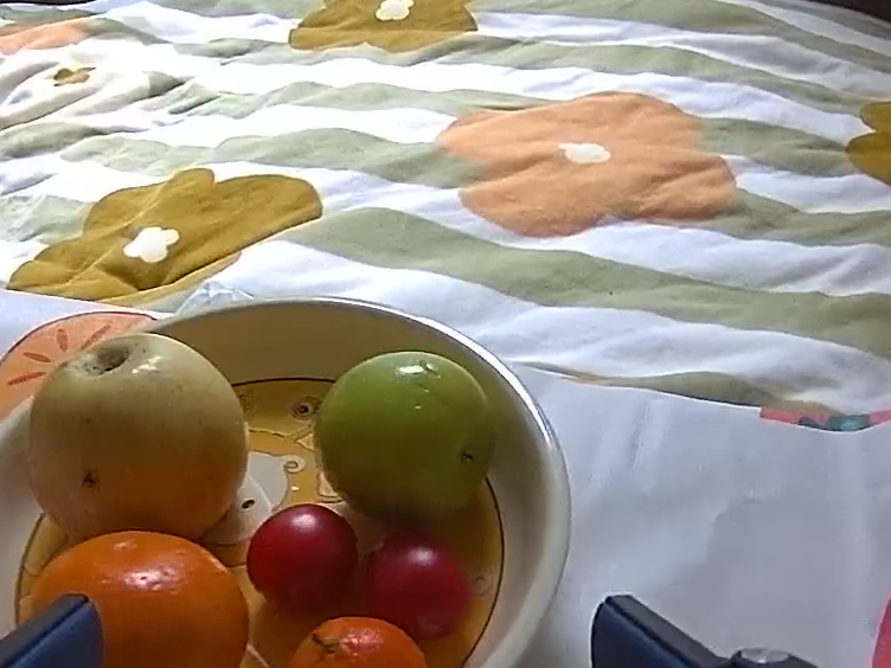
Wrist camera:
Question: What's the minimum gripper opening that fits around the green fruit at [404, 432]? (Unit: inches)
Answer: 2.2 inches wide.

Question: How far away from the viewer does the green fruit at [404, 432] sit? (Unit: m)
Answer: Looks like 0.255 metres.

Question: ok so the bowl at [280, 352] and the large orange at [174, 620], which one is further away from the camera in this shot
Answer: The bowl lies farther out.

